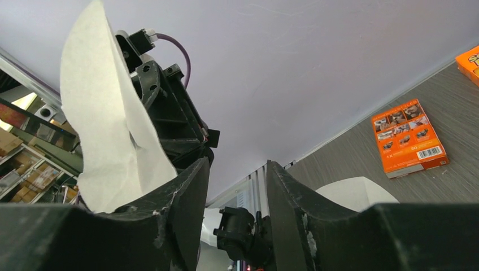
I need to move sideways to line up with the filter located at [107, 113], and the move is 76 millimeters to the left.
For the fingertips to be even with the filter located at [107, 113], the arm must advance 19 millimeters.
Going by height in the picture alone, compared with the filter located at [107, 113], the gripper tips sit lower.
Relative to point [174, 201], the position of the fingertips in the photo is higher.
